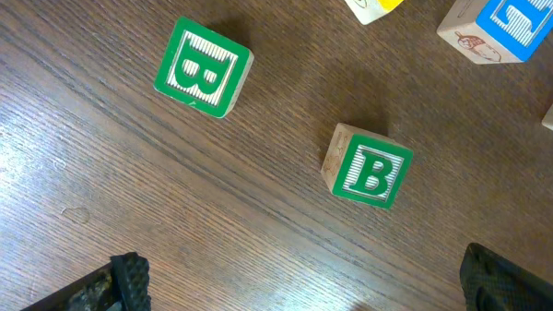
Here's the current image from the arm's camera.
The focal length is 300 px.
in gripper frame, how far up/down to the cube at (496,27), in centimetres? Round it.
up 7 centimetres

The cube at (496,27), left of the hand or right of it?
right

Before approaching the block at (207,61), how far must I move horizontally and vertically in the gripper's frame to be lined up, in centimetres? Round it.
left 3 centimetres; up 6 centimetres

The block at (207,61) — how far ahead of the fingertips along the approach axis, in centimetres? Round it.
5 centimetres

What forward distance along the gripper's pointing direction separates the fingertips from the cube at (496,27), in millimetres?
62 millimetres

